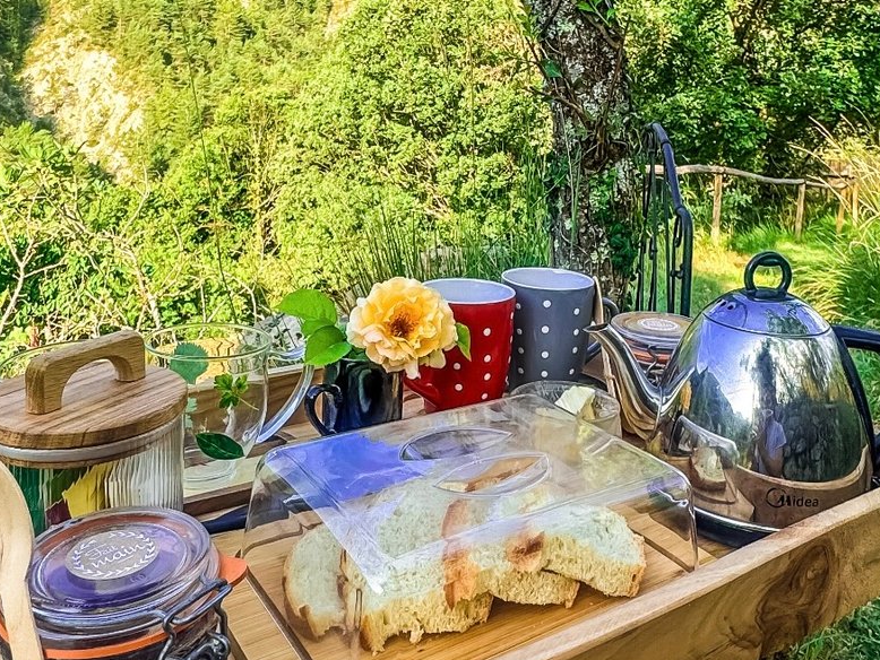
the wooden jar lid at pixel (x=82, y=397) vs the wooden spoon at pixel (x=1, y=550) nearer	the wooden spoon
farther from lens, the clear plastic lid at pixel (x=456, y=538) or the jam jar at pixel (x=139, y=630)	the clear plastic lid
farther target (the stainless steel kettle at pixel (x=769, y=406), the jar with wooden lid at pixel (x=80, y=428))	the stainless steel kettle
